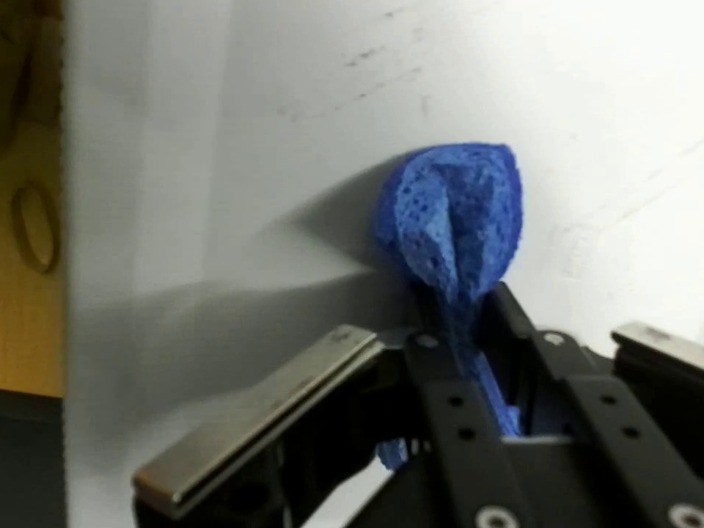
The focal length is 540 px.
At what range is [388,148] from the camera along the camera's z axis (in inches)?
6.50

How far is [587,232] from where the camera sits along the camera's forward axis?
18.0 cm

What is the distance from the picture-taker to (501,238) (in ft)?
0.489

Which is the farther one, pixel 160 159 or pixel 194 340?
pixel 194 340

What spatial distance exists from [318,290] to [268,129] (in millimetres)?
56

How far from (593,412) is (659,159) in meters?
0.115

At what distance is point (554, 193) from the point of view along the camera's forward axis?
0.570 ft

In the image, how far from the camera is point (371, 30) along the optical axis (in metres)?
0.151

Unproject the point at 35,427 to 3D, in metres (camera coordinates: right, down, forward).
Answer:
(-0.223, 0.116, 0.388)

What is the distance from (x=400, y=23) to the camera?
15.0 centimetres

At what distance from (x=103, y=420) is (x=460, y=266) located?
14.2cm

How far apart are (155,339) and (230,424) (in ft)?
0.324

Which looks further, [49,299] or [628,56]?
[49,299]

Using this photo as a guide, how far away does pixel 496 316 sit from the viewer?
0.465ft

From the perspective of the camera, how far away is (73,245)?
170 mm

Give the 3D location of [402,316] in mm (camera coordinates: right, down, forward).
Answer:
(18, 19, 190)

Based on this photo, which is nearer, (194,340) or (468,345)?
(468,345)
